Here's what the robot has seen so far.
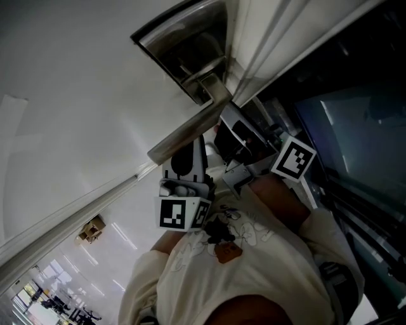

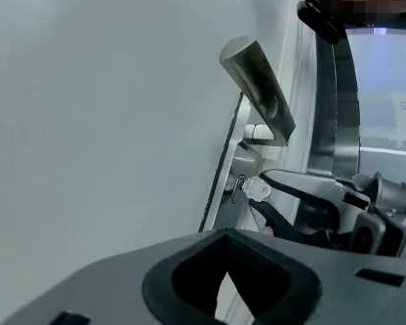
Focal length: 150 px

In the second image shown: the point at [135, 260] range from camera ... 6.9 centimeters.
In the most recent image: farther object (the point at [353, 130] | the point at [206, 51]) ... The point at [353, 130].
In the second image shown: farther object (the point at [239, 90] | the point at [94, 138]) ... The point at [239, 90].
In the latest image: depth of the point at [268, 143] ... 16.7 centimeters.
